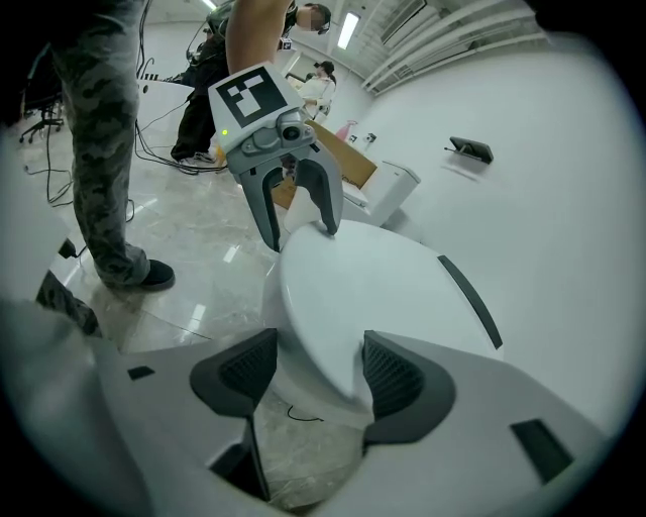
Operator: Does the camera see point <209, 228> at a greater distance than point <236, 207>?
Robot: no
Operator: Does the camera see point <302, 220> at a greater distance than point <260, 340>?
Robot: yes
Operator: Does the camera see point <207, 244> at a greater distance than point <276, 131>?
Robot: yes
Operator: In the actual world, point <260, 340> is how far from point <393, 197> in centimeters?
Robot: 92.2
Operator: Does the gap between the lens and point <393, 197> exceed 100 cm?
Robot: no
